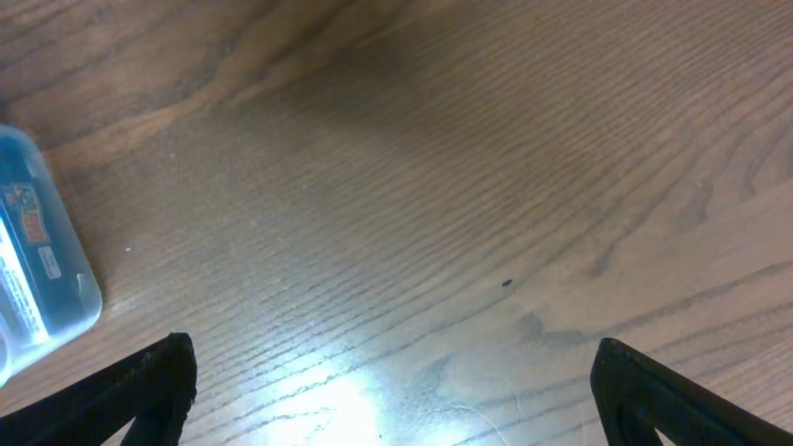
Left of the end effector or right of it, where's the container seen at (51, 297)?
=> Left.
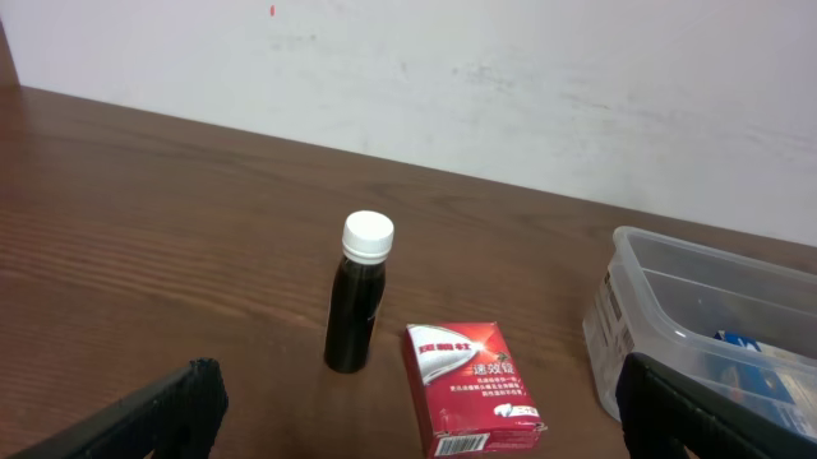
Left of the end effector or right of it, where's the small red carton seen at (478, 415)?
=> Right.
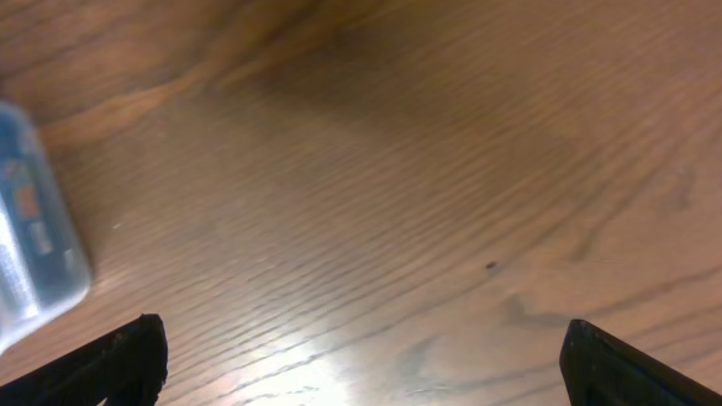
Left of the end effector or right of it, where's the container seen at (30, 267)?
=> Left.
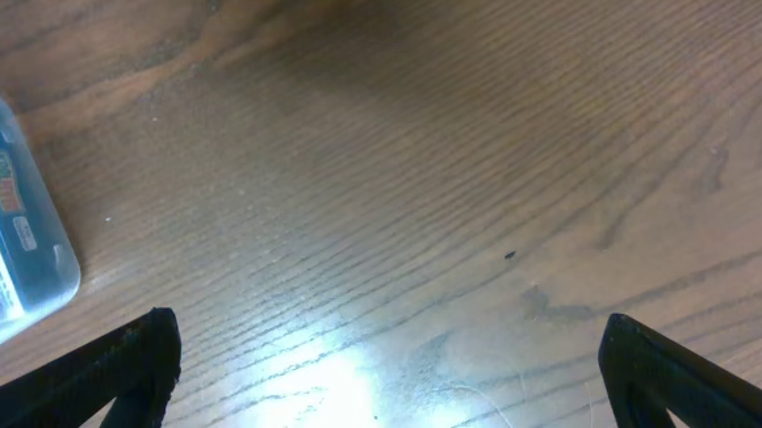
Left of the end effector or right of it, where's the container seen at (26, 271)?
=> Left.
